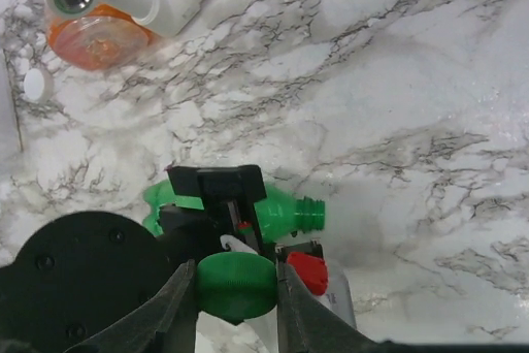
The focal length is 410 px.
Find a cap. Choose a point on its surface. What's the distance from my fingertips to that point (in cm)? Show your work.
Where the fingertips would meet: at (242, 274), depth ≈ 14.9 cm
Cap: at (38, 84), depth ≈ 49.0 cm
Forward = object depth - fingertip depth = 49.0 - 14.9 = 34.1 cm
Right of the fingertips ≈ -26.2 cm
Down from the fingertips ≈ -18.8 cm
Distance = √(forward² + right² + down²) = √(34.1² + (-26.2)² + (-18.8)²) = 46.9 cm
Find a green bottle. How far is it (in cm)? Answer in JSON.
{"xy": [283, 214], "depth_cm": 33.8}
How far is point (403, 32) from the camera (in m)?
0.318
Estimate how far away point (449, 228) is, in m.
0.315
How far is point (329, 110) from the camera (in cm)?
34.9
